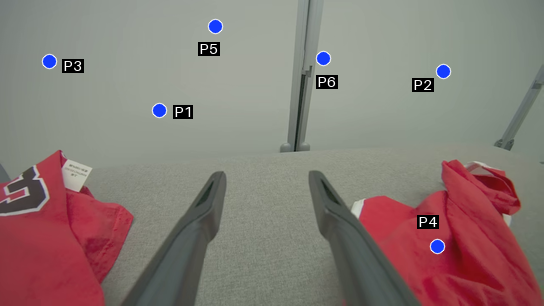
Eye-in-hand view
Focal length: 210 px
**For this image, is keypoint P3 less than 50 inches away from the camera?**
yep

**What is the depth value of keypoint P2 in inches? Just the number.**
29.4

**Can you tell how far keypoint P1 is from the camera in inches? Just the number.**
25.2

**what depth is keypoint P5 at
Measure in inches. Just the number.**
22.1

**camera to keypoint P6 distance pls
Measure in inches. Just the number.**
25.8

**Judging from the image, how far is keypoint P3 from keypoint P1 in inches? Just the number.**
11.6

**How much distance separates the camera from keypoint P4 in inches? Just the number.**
6.8

